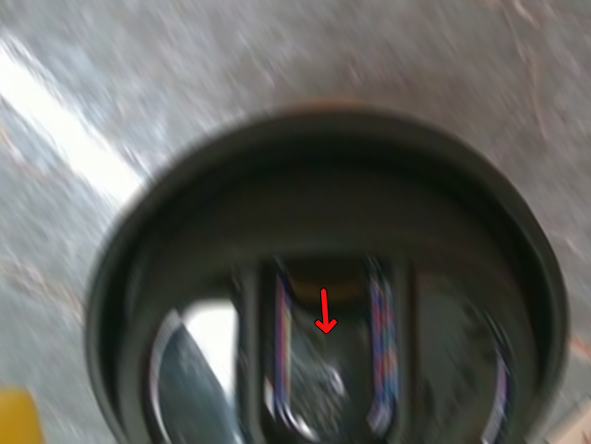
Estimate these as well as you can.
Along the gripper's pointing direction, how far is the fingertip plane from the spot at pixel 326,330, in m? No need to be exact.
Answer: 0.02
